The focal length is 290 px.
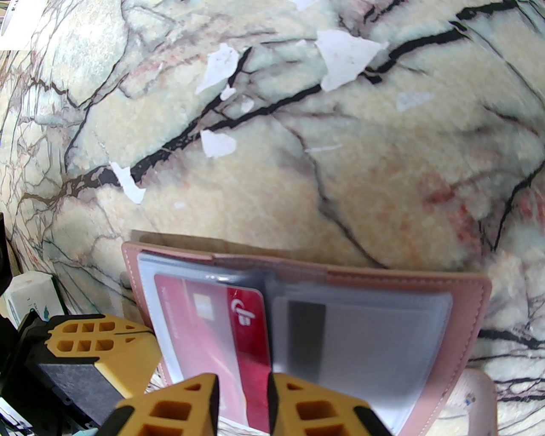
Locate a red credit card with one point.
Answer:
(239, 340)

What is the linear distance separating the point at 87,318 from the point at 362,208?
158 mm

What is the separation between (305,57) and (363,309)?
82 millimetres

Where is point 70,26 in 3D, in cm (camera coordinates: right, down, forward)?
(-13.4, -14.7, 14.2)

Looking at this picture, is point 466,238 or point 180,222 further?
point 180,222

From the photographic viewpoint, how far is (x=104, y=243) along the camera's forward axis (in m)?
0.156

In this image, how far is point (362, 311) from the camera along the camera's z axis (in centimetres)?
8.0

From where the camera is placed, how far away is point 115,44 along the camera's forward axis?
0.120m

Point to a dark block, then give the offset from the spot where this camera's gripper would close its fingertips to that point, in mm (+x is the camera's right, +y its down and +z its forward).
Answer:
[305, 337], offset (18, -9, 1)

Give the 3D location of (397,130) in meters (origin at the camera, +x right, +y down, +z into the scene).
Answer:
(0.045, -0.026, 0.072)

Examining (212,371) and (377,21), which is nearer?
(377,21)

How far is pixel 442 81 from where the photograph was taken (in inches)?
2.38

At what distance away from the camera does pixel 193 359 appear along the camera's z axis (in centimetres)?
12.3

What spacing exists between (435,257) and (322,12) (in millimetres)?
87

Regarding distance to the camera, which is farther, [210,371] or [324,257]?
[210,371]

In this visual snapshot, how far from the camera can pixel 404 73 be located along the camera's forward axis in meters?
0.066

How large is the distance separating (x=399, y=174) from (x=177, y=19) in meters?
0.109

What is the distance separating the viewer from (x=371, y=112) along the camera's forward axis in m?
0.075

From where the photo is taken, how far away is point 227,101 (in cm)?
9.7
